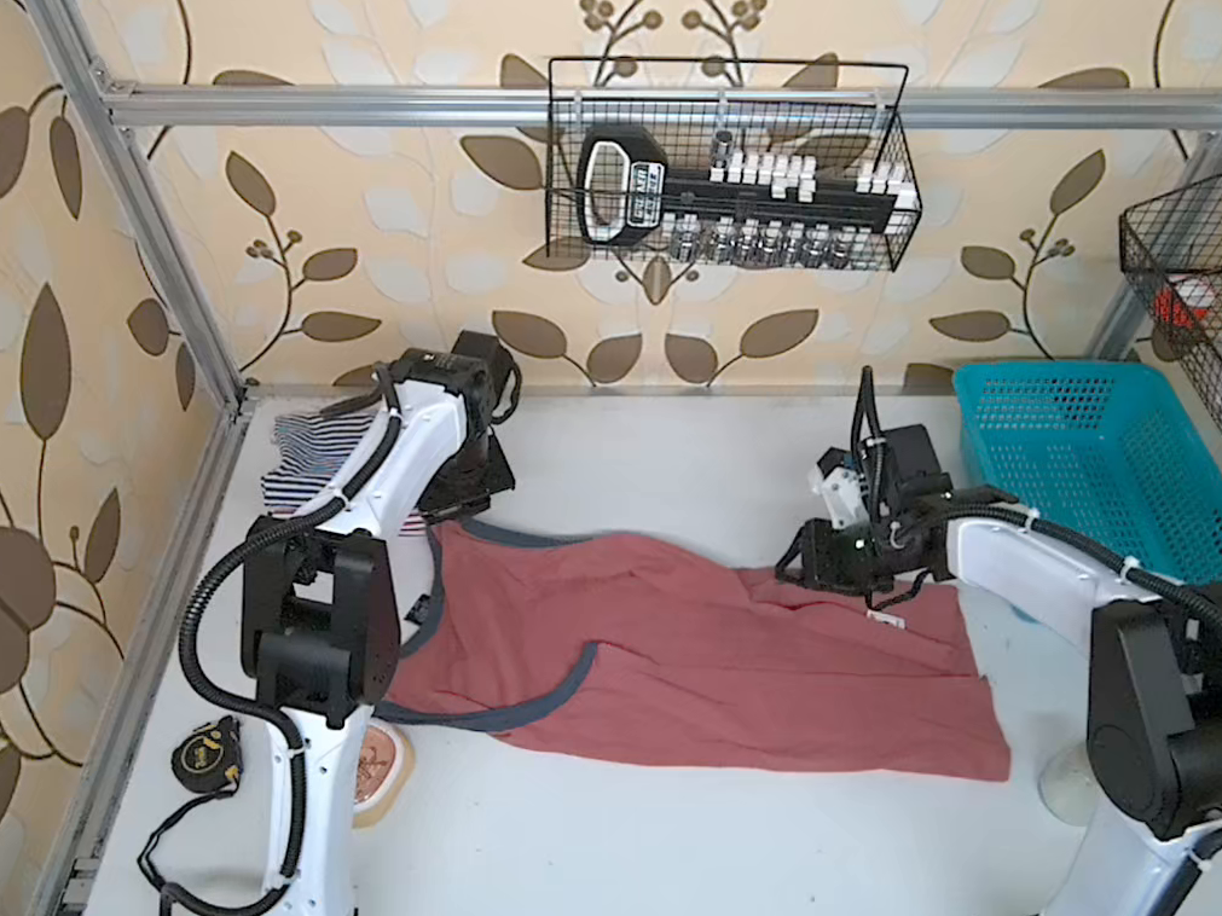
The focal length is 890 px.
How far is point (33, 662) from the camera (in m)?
0.857
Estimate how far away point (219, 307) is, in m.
1.164
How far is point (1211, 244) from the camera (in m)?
0.990
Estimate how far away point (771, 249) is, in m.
0.895
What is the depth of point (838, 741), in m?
0.908
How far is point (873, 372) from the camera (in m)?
0.836
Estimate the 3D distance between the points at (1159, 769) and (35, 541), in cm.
94.1
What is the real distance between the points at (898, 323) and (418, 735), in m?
0.794
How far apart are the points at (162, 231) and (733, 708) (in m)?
0.852
